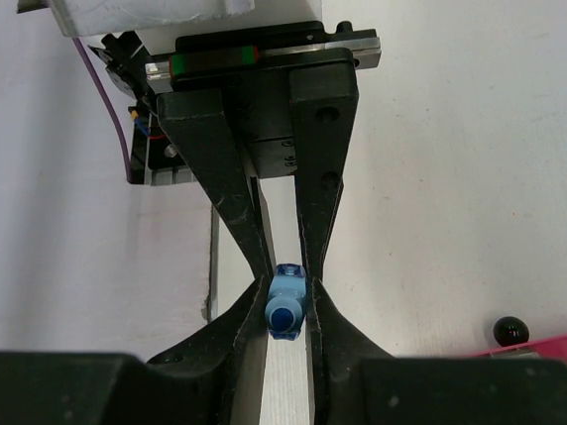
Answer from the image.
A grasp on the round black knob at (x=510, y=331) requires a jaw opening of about 3 centimeters.
